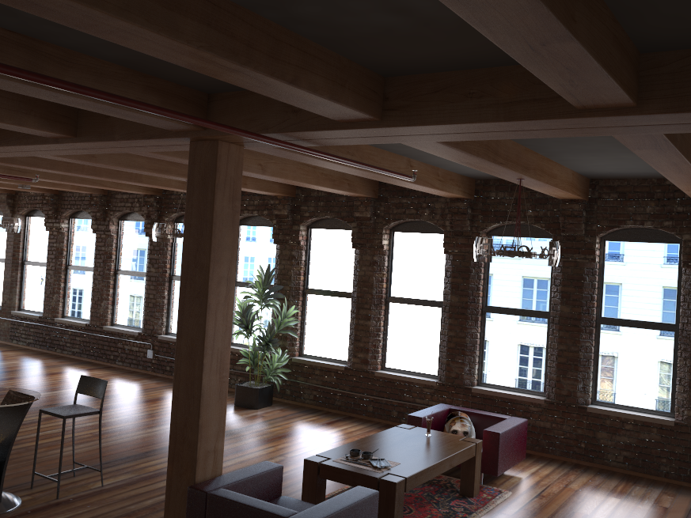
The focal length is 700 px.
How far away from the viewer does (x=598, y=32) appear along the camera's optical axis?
273 centimetres

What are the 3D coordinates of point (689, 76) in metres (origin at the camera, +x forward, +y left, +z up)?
(3.29, -1.65, 0.87)

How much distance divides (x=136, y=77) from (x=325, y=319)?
6524 mm

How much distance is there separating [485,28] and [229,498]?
3.65 meters

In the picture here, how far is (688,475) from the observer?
7.67 metres

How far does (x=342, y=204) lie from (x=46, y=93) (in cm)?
638

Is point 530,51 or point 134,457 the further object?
point 134,457

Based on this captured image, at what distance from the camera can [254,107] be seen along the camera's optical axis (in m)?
4.79

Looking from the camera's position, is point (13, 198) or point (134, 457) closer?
point (134, 457)

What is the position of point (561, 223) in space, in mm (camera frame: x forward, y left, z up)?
(8324, -2588, 427)

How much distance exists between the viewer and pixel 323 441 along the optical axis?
863 centimetres

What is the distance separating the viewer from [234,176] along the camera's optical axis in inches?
209

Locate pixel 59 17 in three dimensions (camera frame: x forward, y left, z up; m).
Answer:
(2.63, 1.07, 0.91)

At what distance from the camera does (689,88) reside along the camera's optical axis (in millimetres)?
3286

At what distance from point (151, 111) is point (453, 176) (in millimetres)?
5243

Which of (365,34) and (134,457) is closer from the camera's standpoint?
(365,34)

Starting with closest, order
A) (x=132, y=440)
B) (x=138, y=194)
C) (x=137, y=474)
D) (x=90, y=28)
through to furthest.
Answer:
(x=90, y=28) < (x=137, y=474) < (x=132, y=440) < (x=138, y=194)

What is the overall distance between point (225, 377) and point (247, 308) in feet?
15.5

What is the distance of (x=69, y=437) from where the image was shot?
819 centimetres

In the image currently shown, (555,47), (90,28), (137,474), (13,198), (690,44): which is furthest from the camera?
(13,198)

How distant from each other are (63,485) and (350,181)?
490 cm

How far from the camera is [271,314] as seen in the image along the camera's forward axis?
36.2 ft

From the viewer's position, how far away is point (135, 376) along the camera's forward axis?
12124 mm
